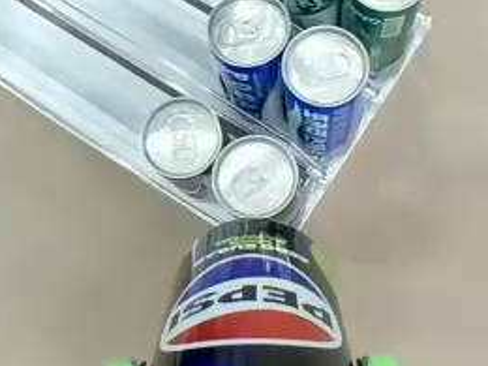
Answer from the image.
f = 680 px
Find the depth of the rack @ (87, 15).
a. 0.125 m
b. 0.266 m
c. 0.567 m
c. 0.567 m
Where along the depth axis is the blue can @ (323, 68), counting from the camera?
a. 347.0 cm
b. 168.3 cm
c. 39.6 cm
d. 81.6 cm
c. 39.6 cm
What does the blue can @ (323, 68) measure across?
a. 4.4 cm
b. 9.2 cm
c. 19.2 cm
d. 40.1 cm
a. 4.4 cm
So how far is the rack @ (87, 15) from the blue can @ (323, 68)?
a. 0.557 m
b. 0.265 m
b. 0.265 m
